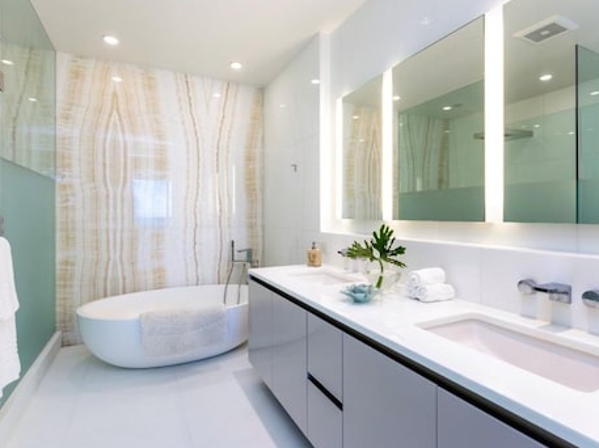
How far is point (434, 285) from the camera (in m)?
1.528
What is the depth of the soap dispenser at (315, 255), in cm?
254.3
